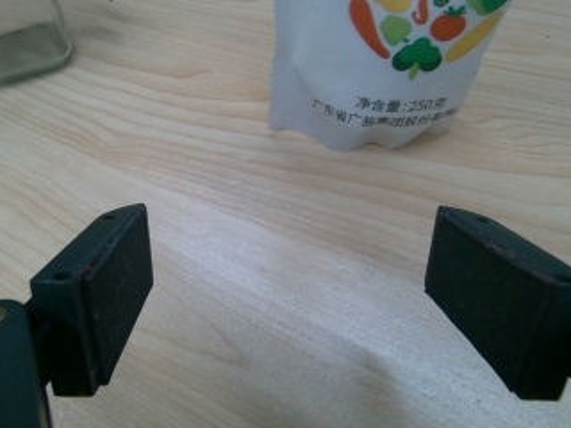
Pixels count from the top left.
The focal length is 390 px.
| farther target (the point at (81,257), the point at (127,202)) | The point at (127,202). |
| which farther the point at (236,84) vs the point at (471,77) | The point at (236,84). |
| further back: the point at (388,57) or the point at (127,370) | The point at (388,57). |
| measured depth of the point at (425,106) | 6.1 in. |
